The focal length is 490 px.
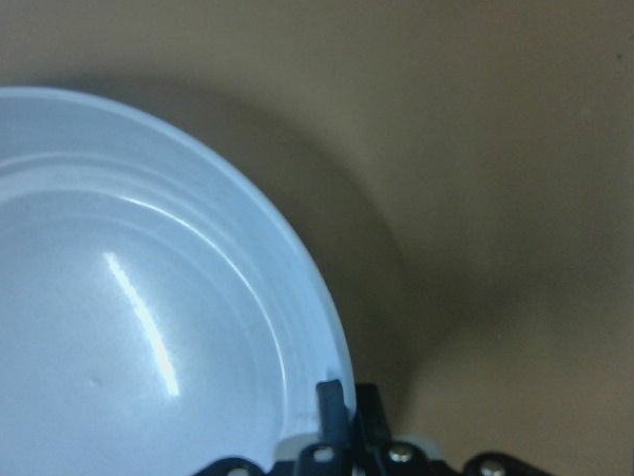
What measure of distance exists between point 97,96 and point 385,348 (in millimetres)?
123

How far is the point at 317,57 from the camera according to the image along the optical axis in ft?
0.474

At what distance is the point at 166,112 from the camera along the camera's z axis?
0.501 feet

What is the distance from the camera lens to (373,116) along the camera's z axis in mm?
147

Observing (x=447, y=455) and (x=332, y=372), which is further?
(x=447, y=455)

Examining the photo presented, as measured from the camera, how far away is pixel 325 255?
0.160 meters

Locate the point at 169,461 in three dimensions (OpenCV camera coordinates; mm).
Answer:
(-54, 82, 179)

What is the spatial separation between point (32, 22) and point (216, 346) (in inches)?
4.62

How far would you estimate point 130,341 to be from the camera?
16.7 cm

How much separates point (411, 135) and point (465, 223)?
0.032 m

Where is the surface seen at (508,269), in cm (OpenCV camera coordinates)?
(6.1, 1.0, 15.6)

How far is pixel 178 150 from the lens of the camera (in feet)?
0.492

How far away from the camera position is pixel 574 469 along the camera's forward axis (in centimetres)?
17.2

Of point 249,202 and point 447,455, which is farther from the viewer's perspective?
point 447,455

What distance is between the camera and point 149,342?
0.167 m

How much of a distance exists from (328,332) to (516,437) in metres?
0.081

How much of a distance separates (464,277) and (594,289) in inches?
1.58

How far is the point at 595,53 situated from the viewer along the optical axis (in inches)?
5.40

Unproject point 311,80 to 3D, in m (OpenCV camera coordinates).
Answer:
(-0.002, -0.047, 0.146)

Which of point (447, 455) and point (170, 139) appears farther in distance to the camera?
point (447, 455)

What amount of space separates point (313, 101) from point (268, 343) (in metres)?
0.078
